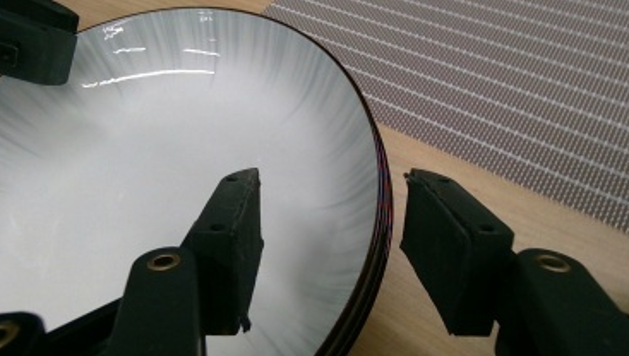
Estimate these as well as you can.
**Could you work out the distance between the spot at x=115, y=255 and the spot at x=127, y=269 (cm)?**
about 0.9 cm

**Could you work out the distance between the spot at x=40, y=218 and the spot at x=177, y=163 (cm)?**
about 6.3 cm

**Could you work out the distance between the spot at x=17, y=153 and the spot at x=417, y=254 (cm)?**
about 17.3 cm

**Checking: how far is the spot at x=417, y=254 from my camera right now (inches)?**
about 3.7 in

